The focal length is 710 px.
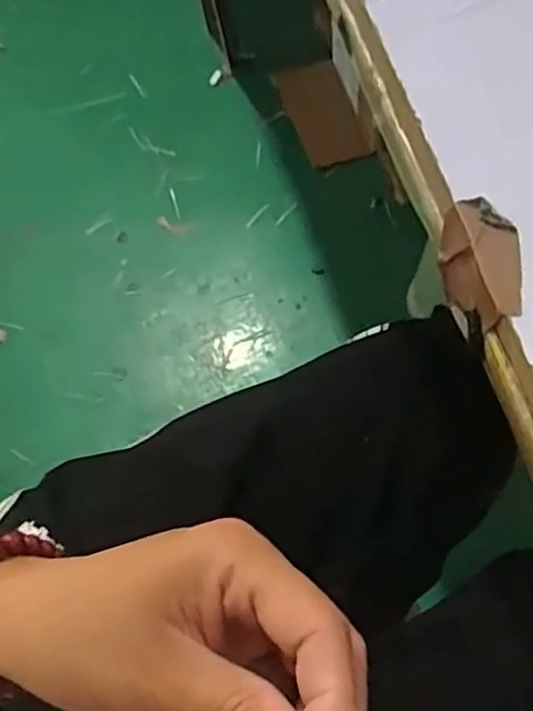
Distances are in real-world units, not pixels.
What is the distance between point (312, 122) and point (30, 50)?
0.566 m

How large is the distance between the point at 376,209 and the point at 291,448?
855 mm

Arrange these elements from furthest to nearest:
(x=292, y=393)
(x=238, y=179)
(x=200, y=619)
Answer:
(x=238, y=179) > (x=292, y=393) > (x=200, y=619)

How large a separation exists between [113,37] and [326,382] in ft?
3.856

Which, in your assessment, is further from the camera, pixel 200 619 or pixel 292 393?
pixel 292 393

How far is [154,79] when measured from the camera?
139.9 centimetres

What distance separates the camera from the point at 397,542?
1.461 feet

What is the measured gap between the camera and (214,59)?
1393 mm

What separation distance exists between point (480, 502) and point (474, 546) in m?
0.076

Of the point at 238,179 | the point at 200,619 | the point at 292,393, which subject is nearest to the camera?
the point at 200,619

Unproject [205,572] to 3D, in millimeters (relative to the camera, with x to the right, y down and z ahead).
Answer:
(-17, 64, 200)

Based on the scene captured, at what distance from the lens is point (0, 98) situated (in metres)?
1.588

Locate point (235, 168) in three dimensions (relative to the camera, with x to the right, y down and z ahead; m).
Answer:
(-0.042, -0.303, 1.286)

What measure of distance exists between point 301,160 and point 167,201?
0.787 feet

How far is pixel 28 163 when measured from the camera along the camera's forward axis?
5.449ft

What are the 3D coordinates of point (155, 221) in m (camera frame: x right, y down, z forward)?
(-0.173, -0.205, 1.243)

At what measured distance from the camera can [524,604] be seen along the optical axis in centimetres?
41.4

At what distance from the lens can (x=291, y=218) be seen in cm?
121.8

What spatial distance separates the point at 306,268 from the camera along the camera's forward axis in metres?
1.165

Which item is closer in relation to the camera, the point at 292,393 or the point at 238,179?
the point at 292,393

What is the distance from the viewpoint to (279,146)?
4.271ft

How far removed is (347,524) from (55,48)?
127.8cm
